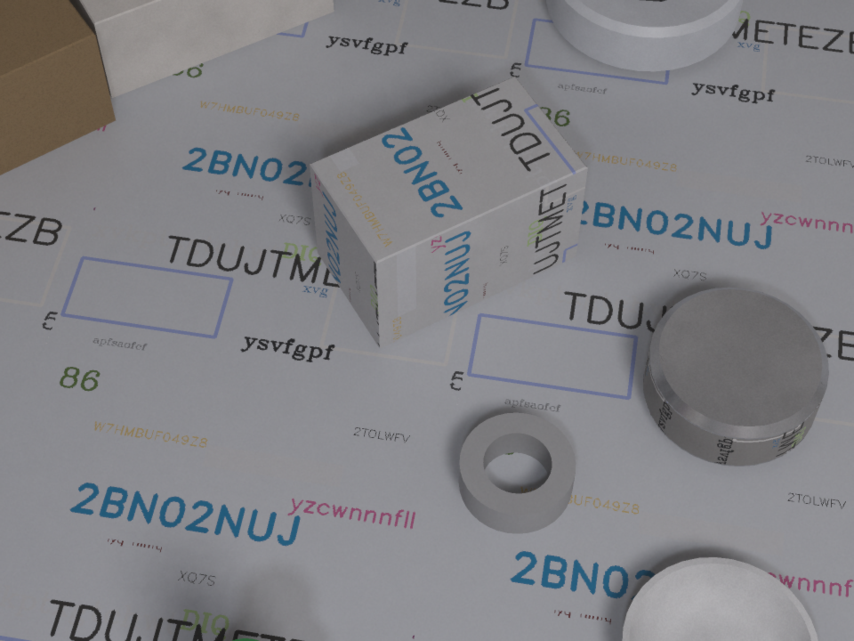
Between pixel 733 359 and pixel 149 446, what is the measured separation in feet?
0.925

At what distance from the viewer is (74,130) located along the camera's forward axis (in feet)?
2.872

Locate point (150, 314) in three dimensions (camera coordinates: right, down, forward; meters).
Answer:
(-0.140, -0.003, 0.819)

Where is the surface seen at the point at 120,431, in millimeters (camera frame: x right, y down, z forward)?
(-148, 54, 781)

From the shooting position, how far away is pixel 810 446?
77.7cm

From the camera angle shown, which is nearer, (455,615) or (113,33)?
(455,615)

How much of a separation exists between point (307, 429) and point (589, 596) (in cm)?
15.8

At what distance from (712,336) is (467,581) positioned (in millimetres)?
165

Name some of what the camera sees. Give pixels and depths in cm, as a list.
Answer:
- box (447, 209): 76.3 cm

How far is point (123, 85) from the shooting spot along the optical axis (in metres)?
0.894

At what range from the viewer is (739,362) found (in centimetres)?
76.2

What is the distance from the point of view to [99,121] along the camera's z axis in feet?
2.893

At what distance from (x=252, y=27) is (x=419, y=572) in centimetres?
34.2

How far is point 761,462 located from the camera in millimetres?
766

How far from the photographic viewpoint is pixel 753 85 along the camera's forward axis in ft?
2.970

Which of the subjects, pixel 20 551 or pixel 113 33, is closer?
pixel 20 551

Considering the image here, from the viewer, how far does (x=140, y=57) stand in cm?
88.5
